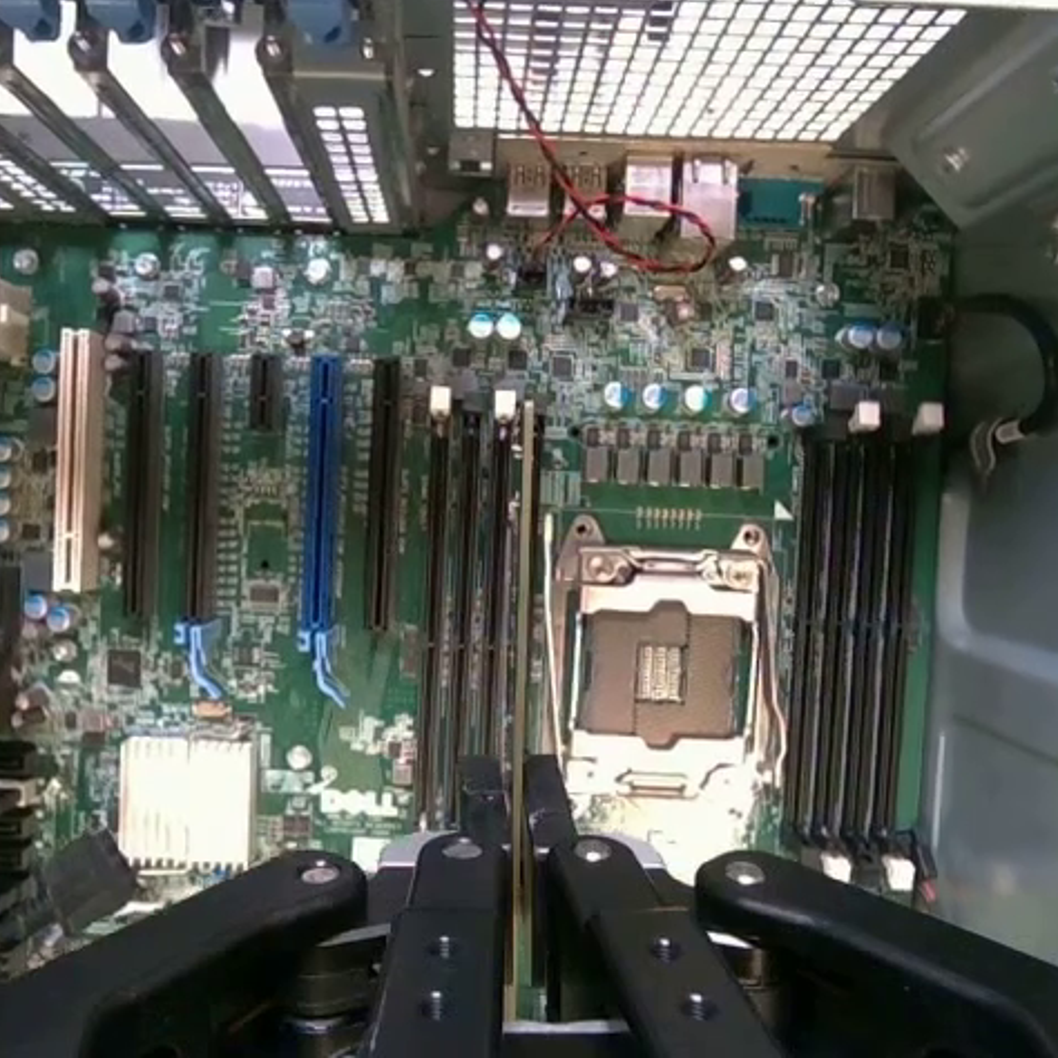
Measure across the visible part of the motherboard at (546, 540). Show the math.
Physical size ≈ 31.1 cm
Endpoints: (12, 568), (933, 521)
Size in pixels = √((933 - 12)² + (568 - 521)²) = 922 px
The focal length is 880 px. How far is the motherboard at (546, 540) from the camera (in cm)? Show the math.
Depth = focal length · physical size / size in pixels = 880 · 31.1 / 922 = 29.7 cm
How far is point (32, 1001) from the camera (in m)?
0.077
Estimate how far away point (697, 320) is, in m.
0.291
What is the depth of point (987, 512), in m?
0.274
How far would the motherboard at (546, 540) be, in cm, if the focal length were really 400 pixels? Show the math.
Depth = focal length · physical size / size in pixels = 400 · 31.1 / 922 = 13.5 cm
